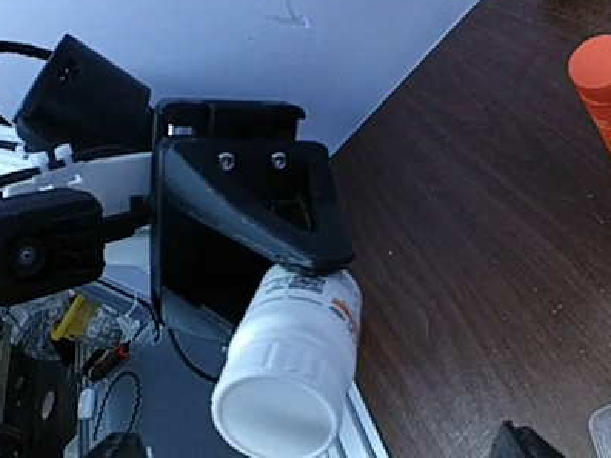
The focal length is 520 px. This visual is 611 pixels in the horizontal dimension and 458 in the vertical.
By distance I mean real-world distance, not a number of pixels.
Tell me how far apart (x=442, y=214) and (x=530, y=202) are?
98 millimetres

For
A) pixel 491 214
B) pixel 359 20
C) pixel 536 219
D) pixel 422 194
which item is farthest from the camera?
pixel 359 20

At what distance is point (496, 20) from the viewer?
580 millimetres

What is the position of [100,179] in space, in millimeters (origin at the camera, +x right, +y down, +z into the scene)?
(-83, -19, 201)

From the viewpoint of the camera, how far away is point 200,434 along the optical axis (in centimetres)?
62.7

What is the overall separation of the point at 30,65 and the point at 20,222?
1.710 ft

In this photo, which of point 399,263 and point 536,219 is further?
point 399,263

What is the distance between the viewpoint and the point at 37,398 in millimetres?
3187

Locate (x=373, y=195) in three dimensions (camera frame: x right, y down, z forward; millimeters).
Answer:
(79, -38, 606)

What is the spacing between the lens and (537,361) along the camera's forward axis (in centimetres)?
37.9

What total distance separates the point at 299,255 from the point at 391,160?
0.484 meters

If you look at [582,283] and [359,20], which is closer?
[582,283]

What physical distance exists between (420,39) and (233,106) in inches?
22.51

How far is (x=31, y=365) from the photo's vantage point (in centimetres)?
355.8

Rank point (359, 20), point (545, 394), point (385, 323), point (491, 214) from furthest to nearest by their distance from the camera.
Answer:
point (359, 20), point (385, 323), point (491, 214), point (545, 394)

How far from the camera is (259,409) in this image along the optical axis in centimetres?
11.1

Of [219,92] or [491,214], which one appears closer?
[491,214]

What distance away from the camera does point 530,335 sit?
1.293ft

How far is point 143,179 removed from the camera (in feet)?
0.704

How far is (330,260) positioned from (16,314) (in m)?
1.366

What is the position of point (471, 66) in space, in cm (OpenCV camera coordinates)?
(19.8, -19.1, 57.8)

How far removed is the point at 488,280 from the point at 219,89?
0.424 meters

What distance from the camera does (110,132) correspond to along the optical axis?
0.251 m
